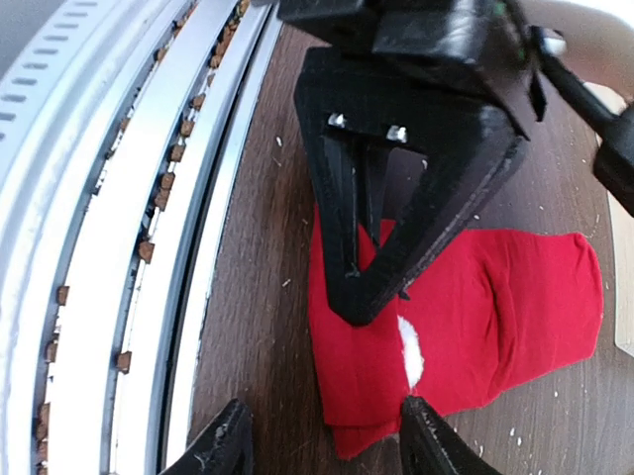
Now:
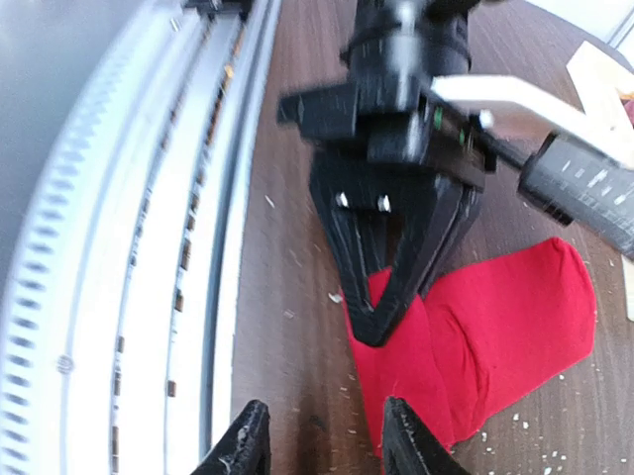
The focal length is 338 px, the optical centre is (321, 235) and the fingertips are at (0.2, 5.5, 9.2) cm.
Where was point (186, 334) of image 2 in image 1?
[149, 294]
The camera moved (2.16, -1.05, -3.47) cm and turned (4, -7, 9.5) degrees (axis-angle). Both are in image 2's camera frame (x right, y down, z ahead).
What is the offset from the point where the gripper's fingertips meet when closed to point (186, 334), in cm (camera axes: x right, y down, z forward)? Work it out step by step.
Same point in image 1: (149, 294)
Lens distortion: significant, but it mostly cancels in the depth
With the camera's turn undone = (149, 294) rotated by (-4, 7, -9.5) degrees = (209, 338)
Shift in x = 209 − 186 = 23 px
Pixels from centre = 209 − 321 = -112 px
Depth = (focal length × move right − pixels from centre × move ahead) / shift = (338 × 2.16 − (-112) × (-3.47)) / 23 = (730.08 − 388.64) / 23 = 341.44 / 23 = 14.8 cm
Right of the camera ≈ -6.5 cm
Down from the camera ≈ 4.8 cm
Offset = (right, down, depth) − fingertips = (-6.5, 4.8, 14.8) − (0.2, 5.5, 9.2) = (-6.7, -0.7, 5.6) cm
If I closed now, would that point be between the fingertips? no
